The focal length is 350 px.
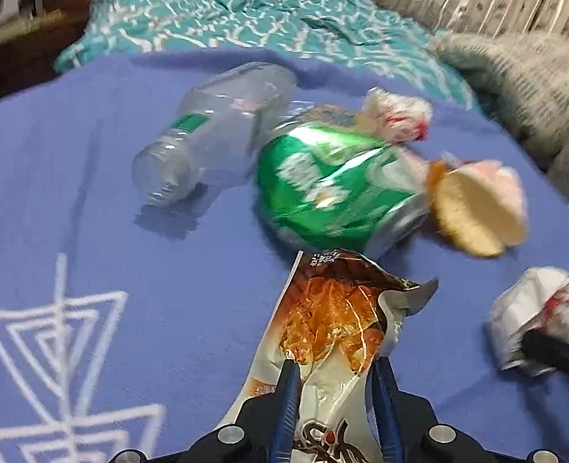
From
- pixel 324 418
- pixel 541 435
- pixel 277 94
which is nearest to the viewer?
pixel 324 418

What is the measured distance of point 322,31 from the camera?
95.9 centimetres

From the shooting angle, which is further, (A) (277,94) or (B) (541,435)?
(A) (277,94)

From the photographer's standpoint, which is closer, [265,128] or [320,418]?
[320,418]

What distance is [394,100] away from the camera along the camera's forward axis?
36.0cm

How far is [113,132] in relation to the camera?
28.3cm

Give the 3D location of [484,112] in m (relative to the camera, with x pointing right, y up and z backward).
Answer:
(0.495, 0.329, -0.743)

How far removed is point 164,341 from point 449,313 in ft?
0.563

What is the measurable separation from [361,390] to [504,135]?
2.101 ft

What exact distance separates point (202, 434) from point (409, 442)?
3.71 inches

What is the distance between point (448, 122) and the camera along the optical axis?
513mm

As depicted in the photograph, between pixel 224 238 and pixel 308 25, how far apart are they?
41.33 inches

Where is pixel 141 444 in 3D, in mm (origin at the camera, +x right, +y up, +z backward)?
(-63, -84, -114)

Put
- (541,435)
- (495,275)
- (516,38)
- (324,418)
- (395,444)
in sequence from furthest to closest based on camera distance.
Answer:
1. (516,38)
2. (495,275)
3. (541,435)
4. (324,418)
5. (395,444)

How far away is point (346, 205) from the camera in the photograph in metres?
0.185

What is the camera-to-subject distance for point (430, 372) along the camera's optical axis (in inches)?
6.45

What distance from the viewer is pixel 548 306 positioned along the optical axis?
15.5 cm

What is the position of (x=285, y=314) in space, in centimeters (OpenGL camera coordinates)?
(0.0, -3.4, -13.8)

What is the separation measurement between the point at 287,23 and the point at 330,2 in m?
0.670

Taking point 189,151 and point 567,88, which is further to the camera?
point 567,88

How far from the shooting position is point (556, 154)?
0.603 metres

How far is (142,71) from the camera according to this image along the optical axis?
1.313 feet

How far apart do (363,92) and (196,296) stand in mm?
439
